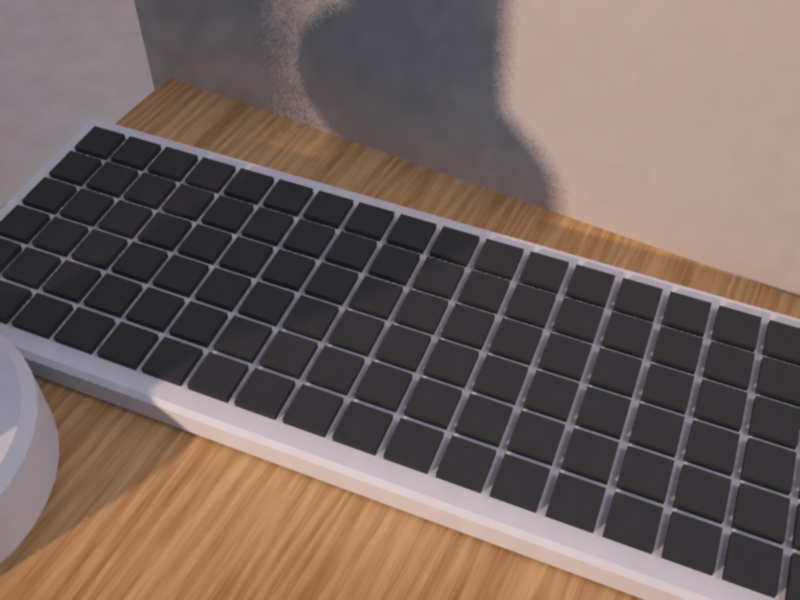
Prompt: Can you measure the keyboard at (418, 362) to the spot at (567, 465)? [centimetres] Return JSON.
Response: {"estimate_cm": 6.6}

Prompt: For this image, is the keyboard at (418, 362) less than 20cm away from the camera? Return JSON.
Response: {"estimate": false}

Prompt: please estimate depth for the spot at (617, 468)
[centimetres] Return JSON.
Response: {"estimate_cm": 31.1}

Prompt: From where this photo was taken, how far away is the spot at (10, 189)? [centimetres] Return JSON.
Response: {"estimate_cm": 177.7}

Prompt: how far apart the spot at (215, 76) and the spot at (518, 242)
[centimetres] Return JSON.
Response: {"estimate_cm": 18.4}

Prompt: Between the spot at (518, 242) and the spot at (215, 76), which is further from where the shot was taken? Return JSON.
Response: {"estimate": "spot at (215, 76)"}

